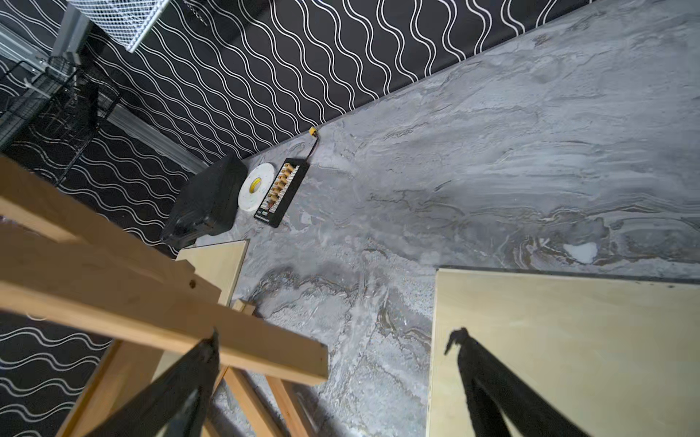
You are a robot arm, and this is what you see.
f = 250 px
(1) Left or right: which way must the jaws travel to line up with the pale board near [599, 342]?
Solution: right
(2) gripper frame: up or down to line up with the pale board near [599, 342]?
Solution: down
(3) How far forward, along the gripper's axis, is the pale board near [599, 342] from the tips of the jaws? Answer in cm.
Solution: 6.7
